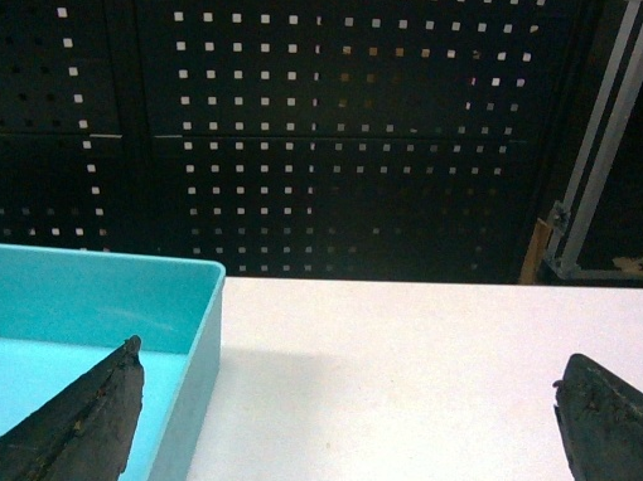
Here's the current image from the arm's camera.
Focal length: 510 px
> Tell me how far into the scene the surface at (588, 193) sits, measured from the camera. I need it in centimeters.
93.1 cm.
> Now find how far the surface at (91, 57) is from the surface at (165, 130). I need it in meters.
0.133 m.
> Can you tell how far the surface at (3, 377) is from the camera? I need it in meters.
0.414 m.
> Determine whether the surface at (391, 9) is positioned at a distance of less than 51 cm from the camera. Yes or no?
No.
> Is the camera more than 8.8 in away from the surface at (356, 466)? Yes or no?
Yes.
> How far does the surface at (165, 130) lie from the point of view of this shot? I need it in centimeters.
72.5 cm.
